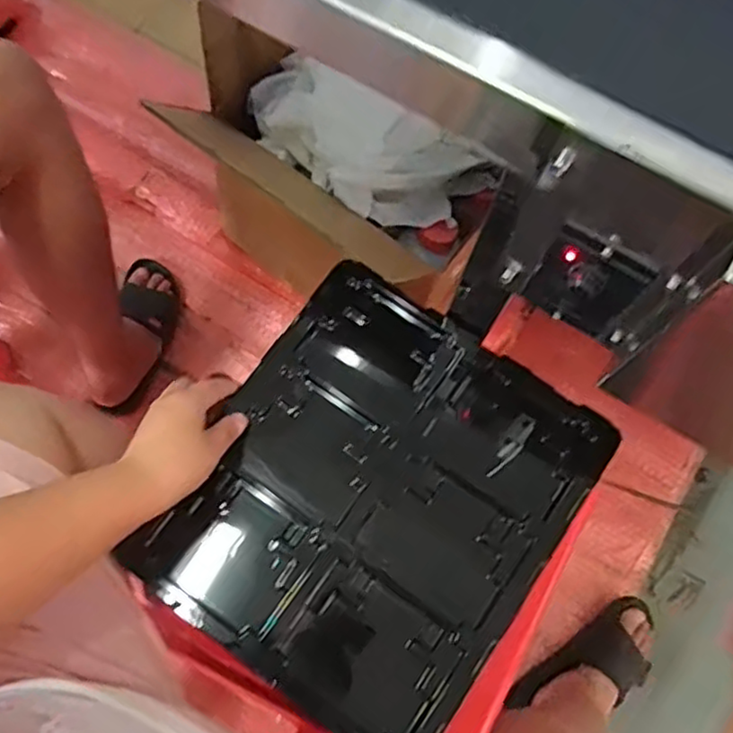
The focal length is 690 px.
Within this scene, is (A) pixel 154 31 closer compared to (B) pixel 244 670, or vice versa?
(B) pixel 244 670

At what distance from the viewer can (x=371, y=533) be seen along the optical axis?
1.756 feet

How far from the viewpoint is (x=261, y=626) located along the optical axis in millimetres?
512

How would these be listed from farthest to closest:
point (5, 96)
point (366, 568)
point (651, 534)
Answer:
point (651, 534) > point (5, 96) > point (366, 568)

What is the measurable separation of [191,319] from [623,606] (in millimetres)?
782

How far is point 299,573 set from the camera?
1.722 feet

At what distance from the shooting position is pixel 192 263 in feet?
3.64

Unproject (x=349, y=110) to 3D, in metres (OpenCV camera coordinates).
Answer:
(-0.021, -0.295, 0.805)

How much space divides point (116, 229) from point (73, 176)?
0.42 m

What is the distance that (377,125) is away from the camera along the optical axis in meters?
0.79

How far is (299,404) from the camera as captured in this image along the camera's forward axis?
0.57m

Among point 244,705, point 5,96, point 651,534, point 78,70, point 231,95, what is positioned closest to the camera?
point 244,705

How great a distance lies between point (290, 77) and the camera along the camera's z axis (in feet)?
2.97

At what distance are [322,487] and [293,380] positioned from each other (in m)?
0.09

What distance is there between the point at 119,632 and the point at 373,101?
609mm

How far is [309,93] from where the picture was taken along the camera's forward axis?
837 mm

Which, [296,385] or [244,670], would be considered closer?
[244,670]

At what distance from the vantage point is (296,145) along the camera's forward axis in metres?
0.86

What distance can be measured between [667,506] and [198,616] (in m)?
0.79

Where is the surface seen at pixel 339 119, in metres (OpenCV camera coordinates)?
(-0.034, -0.289, 0.816)

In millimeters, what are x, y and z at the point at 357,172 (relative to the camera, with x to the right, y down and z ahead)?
(-11, -228, 821)

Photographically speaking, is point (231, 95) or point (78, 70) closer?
point (231, 95)

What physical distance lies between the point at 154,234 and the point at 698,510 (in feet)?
3.25
